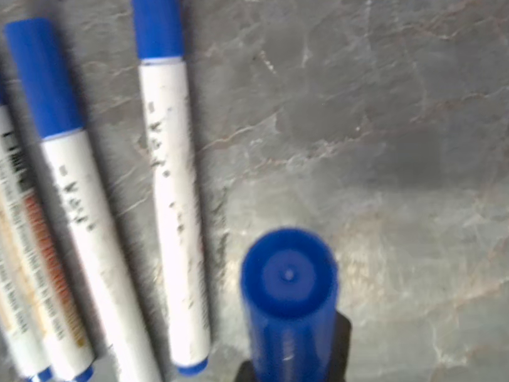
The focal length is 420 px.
How wide must the gripper open to fit around the glossy blue cap seen at (29, 34)? I need it in mm. -> roughly 13 millimeters
Depth-wise, the blue pen cap seen at (296, 376) or the glossy blue cap seen at (29, 34): which comes first? -> the blue pen cap
